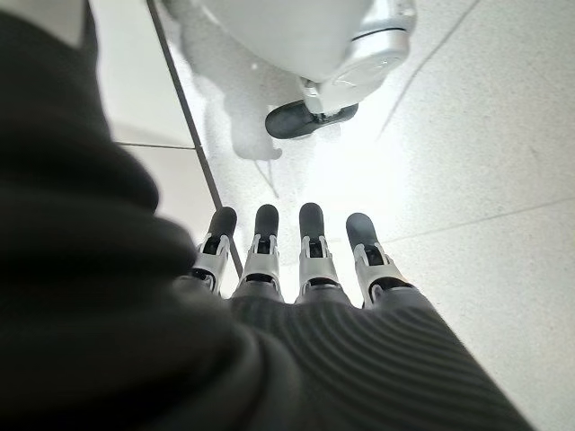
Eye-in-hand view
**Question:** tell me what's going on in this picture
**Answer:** a robot hand with silver and black parts is reaching out over a pale, speckled surface with thin lines running across it. a glossy white part with a dark tip sticks in from the top, and a blurry dark ribbed shape fills much of the left side.

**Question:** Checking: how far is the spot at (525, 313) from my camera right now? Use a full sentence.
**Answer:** From the lens, the spot at (525, 313) is about 48.3 centimeters away.

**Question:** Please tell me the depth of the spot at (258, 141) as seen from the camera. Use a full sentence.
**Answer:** From the lens, the spot at (258, 141) is about 51.0 centimeters away.

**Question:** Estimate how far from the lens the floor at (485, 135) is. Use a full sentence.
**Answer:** Looking through the camera, the floor at (485, 135) is about 44.6 centimeters away.

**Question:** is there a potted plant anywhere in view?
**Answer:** no, there's no potted plant in view.

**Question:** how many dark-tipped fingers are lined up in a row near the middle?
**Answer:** four of them

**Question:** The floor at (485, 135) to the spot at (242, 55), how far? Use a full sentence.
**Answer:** The real-world distance between the floor at (485, 135) and the spot at (242, 55) is approximately 44.4 centimeters.

